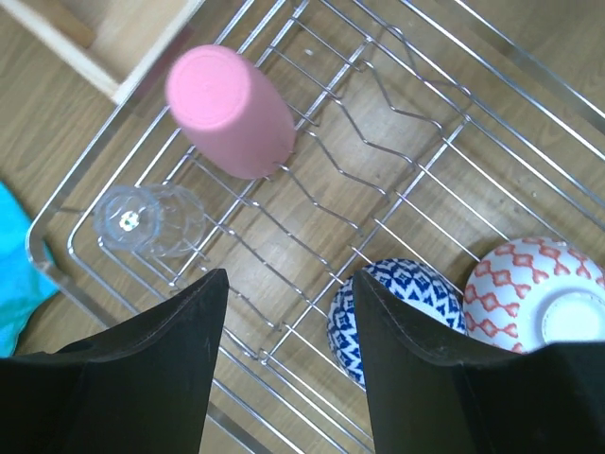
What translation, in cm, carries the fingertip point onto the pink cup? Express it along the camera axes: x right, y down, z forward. (-3.8, -9.1, 6.6)
